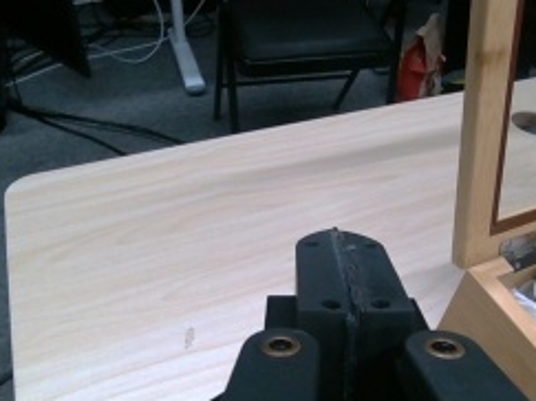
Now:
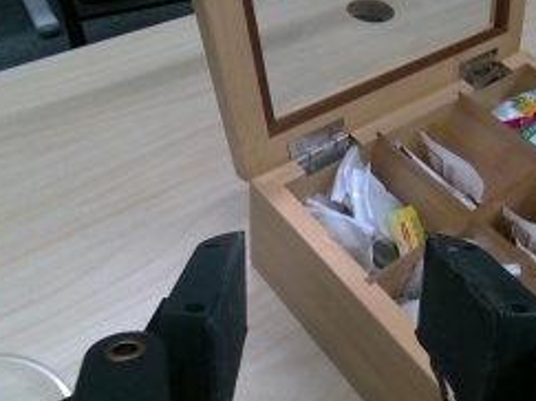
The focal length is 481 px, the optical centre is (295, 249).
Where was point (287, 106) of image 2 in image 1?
[507, 213]
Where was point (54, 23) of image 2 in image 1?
[200, 84]
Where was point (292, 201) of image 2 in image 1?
[504, 292]
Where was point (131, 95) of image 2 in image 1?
[326, 172]
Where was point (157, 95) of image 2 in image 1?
[348, 175]
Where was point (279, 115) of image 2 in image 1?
[498, 220]
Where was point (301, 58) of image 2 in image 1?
[525, 176]
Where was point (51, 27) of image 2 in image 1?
[198, 87]
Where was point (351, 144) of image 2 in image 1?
out of view
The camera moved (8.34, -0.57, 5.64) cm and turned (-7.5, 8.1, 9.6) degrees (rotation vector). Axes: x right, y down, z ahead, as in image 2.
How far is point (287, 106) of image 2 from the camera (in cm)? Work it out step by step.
In image 1: (507, 213)
Lens distortion: small
Without the rotation = (507, 213) rotated by (7.5, -8.1, -9.6) degrees = (420, 124)
Disparity in x = 420 − 287 = 133 px
Pixels from centre = 420 − 295 = 125 px
Depth = (focal length × move right − pixels from centre × move ahead) ÷ disparity = (481 × 8.34 − 125 × 5.64) ÷ 133 = (4011.54 − 705) ÷ 133 = 3306.54 ÷ 133 = 24.9 cm
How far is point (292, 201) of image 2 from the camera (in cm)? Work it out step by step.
In image 1: (504, 292)
Lens distortion: small
Without the rotation = (504, 292) rotated by (7.5, -8.1, -9.6) degrees = (427, 200)
Disparity in x = 427 − 292 = 135 px
Pixels from centre = 427 − 295 = 132 px
Depth = (focal length × move right − pixels from centre × move ahead) ÷ disparity = (481 × 8.34 − 132 × 5.64) ÷ 135 = (4011.54 − 744.48) ÷ 135 = 3267.06 ÷ 135 = 24.2 cm
